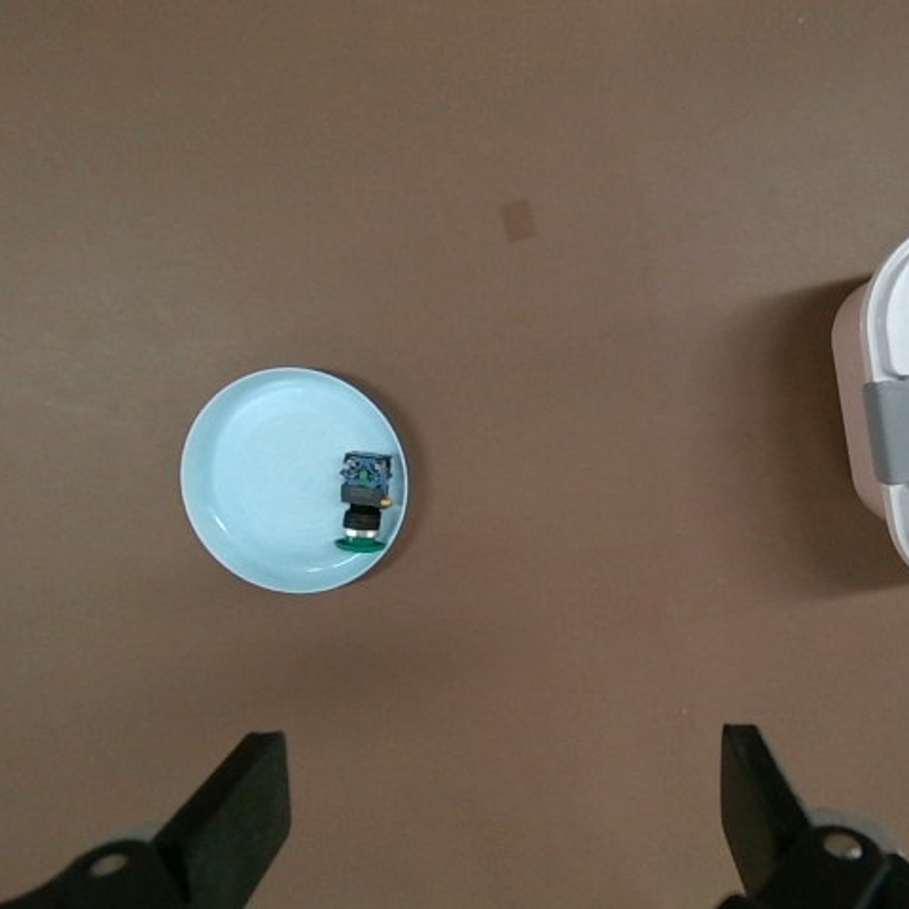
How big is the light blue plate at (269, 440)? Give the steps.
Actual size: about 18.1 cm
Opposite edges: (180, 480), (406, 480)
Apparent size = 406 - 180 = 226 px
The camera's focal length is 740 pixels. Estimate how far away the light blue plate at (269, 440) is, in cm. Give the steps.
Distance from the camera = focal length * actual size / apparent size = 740 * 18.1 / 226 = 59.3 cm
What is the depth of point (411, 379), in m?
0.594
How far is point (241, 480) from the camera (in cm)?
60.1
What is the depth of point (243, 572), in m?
0.594
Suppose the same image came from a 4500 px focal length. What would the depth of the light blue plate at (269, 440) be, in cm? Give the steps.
Distance from the camera = focal length * actual size / apparent size = 4500 * 18.1 / 226 = 360.4 cm
